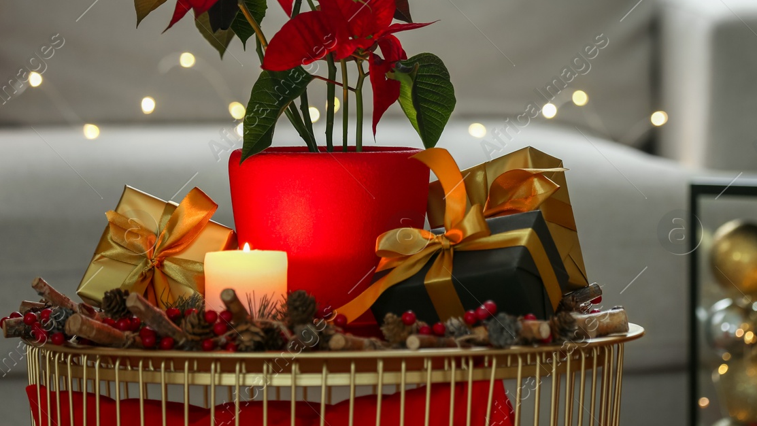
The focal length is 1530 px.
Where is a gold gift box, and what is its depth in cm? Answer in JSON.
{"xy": [141, 247], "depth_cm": 116.5}
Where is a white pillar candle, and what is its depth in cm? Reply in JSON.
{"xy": [245, 275], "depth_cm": 105.4}
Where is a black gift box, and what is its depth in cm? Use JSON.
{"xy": [484, 275], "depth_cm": 106.5}
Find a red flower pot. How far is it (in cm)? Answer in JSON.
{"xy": [328, 210], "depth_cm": 112.0}
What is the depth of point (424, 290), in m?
1.070
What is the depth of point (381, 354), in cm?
99.0
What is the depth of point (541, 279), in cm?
108.5
